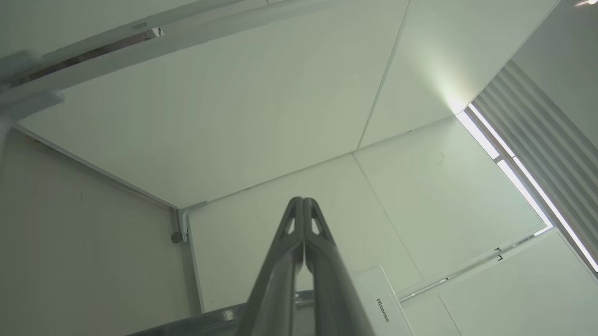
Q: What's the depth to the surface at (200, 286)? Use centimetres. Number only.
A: 77.6
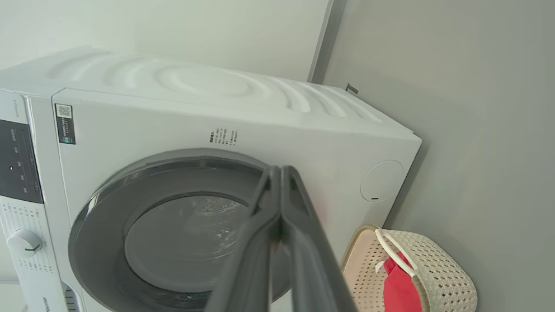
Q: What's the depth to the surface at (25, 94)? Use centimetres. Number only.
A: 30.3
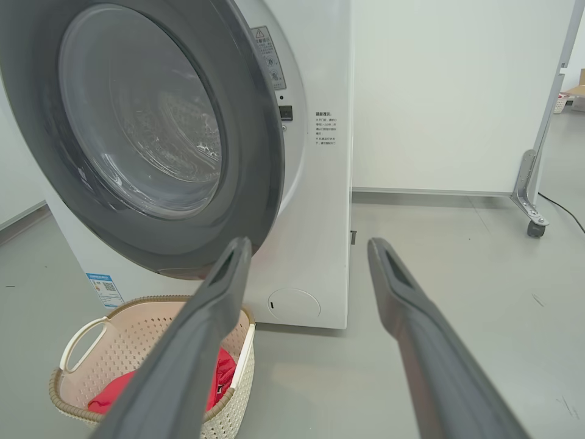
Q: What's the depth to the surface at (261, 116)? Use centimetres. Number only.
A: 29.7
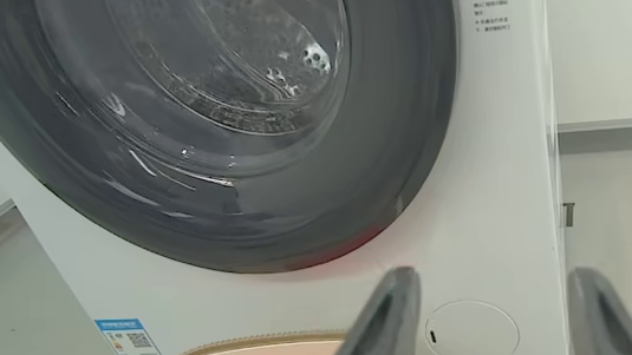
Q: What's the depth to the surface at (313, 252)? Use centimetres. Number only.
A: 55.1
